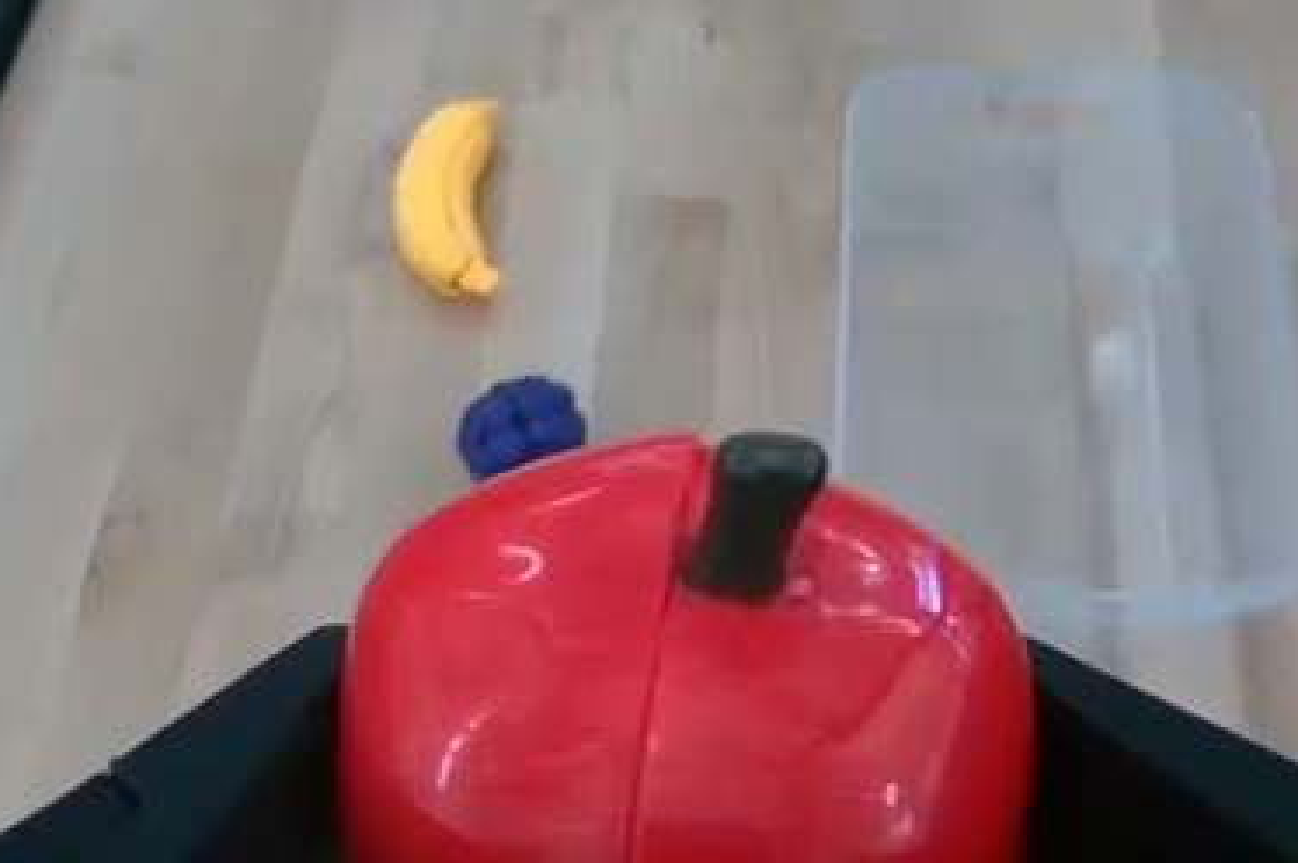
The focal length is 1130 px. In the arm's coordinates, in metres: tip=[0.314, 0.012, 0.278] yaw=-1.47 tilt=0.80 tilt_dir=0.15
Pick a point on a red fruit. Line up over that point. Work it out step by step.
Red fruit: at (680, 770)
Where the gripper would land: (694, 694)
Gap right in the picture ≈ -0.003 m
Gap up in the picture ≈ -0.015 m
Picture right, in the arm's axes = (cos(yaw), sin(yaw)) = (cos(-1.47), sin(-1.47)) = (0.101, -0.995)
Picture up, in the arm's axes = (-sin(yaw), cos(yaw)) = (0.995, 0.101)
Move = gap right × picture right + gap up × picture up = -0.003 × (0.101, -0.995) + (-0.015) × (0.995, 0.101) = (-0.015, 0.001) m
Goal = tip + move = (0.314, 0.012) + (-0.015, 0.001) = (0.299, 0.013) m
Distance to move = √((-0.015)² + 0.001²) = 0.015 m
Lined up to begin with (within 0.02 m)? 0.015 < 0.02, so yes
